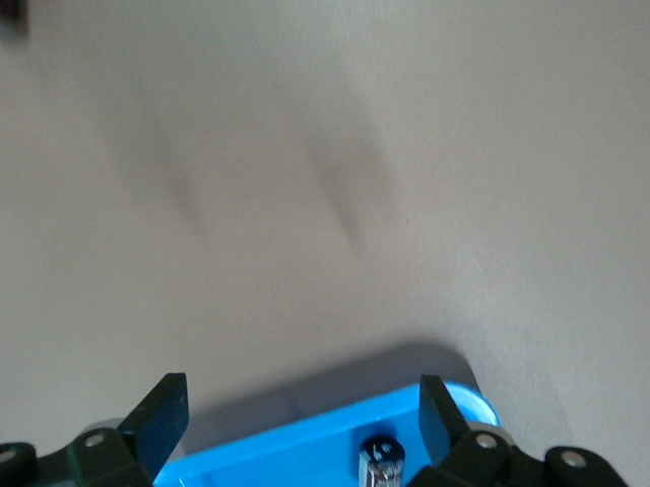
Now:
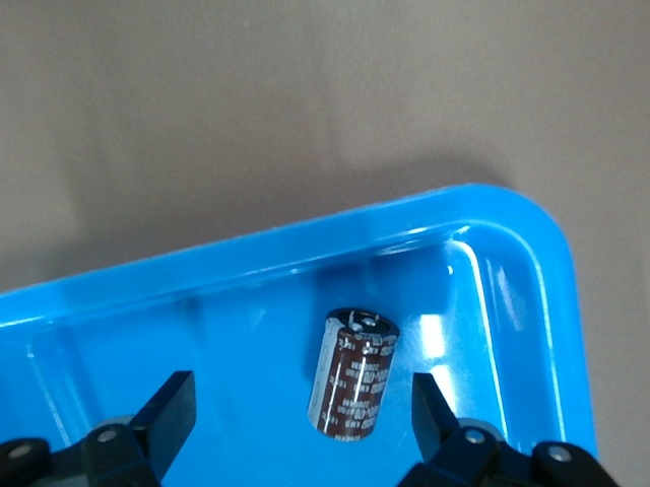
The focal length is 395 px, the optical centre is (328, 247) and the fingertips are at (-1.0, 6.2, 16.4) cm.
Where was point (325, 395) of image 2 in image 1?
out of view
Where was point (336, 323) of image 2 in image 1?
[365, 455]
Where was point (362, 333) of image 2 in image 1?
[381, 462]
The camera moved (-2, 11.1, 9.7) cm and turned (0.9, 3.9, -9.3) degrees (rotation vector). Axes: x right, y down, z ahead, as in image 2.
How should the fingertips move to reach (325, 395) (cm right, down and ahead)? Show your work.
Same point in image 1: out of view, so can't triangulate
Depth by eye ≈ 15.5 cm
Right of the camera = (x - centre x) * depth / focal length = (325 - 328) * 15.5 / 395 = -0.1 cm
Down from the camera = (y - centre y) * depth / focal length = (395 - 247) * 15.5 / 395 = 5.8 cm
From the fingertips = (right, down, depth) - fingertips = (-0.1, 5.8, 15.5) - (-1.0, 6.2, 16.4) = (0.9, -0.4, -0.9) cm
If I closed now, would that point be between the fingertips? yes
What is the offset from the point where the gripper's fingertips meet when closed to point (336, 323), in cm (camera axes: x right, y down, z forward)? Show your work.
Same point in image 1: (365, 455)
Lens distortion: small
Corrected for the turn = (365, 455) rotated by (-0.9, -3.9, 9.3) degrees = (304, 464)
Shift in y = 464 - 323 = 141 px
Pixels from centre = 464 - 247 = 217 px
Depth = (focal length * move down - pixels from centre * move ahead) / shift = (395 * 11.1 - 217 * 9.7) / 141 = (4384.5 - 2104.9) / 141 = 2279.6 / 141 = 16.2 cm
Right of the camera = (x - centre x) * depth / focal length = (336 - 328) * 16.2 / 395 = 0.3 cm
Down from the camera = (y - centre y) * depth / focal length = (323 - 247) * 16.2 / 395 = 3.1 cm
From the fingertips = (right, down, depth) - fingertips = (0.3, 3.1, 16.2) - (-1.0, 6.2, 16.4) = (1.3, -3.1, -0.2) cm
If I closed now, would that point be between the fingertips? no
